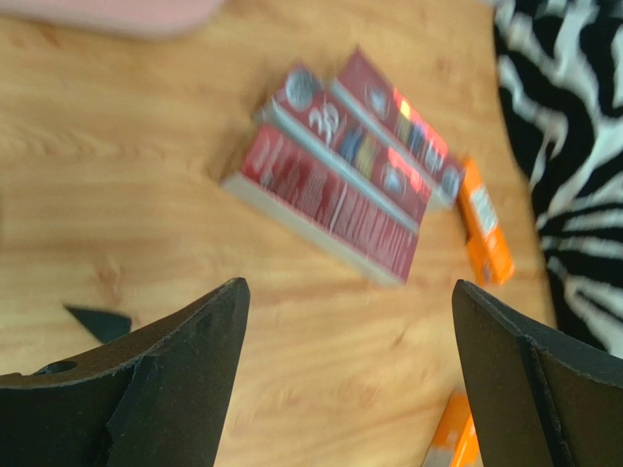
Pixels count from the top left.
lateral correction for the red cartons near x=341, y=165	Left.
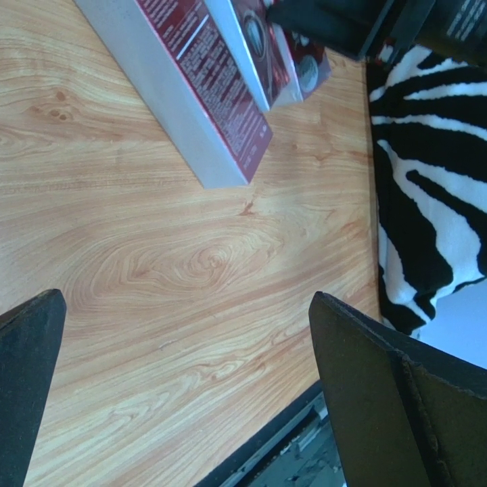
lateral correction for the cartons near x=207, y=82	Right.
